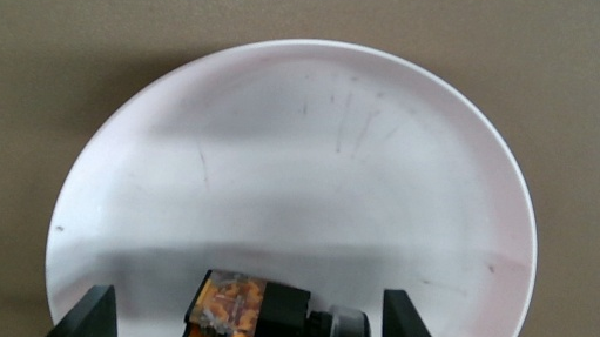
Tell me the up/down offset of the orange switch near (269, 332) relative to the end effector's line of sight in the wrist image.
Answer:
Down 0.4 inches
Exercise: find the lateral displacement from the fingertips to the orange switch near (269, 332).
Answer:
Right 0.2 inches
